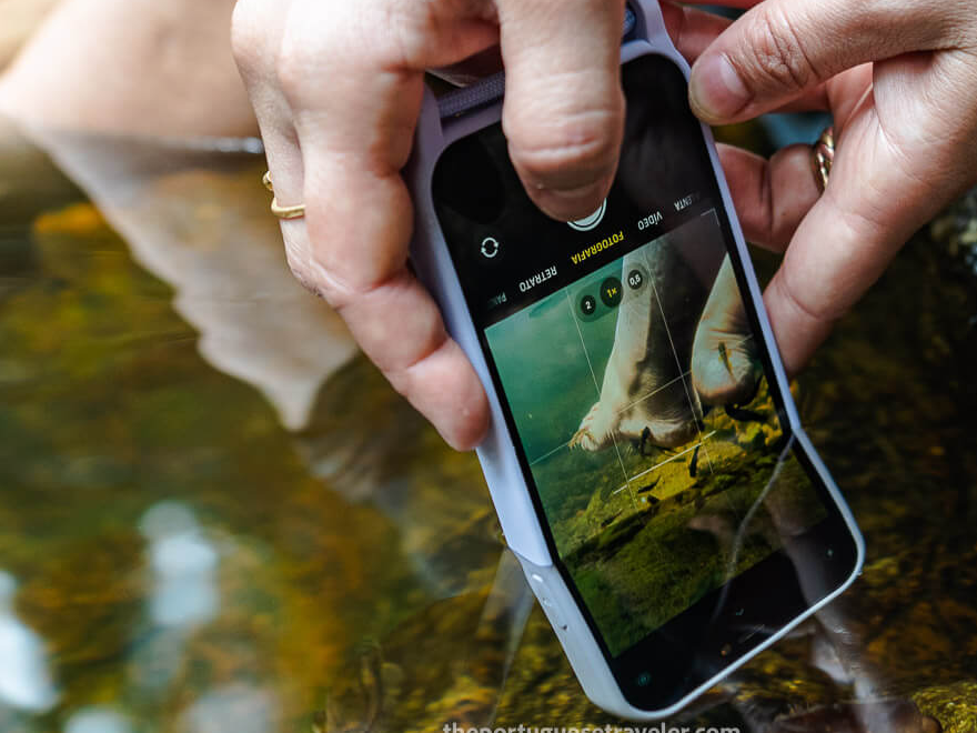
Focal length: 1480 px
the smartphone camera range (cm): 35.6
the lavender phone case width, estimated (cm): 6.6
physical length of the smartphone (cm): 15.3
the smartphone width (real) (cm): 7.4
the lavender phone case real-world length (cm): 15.0
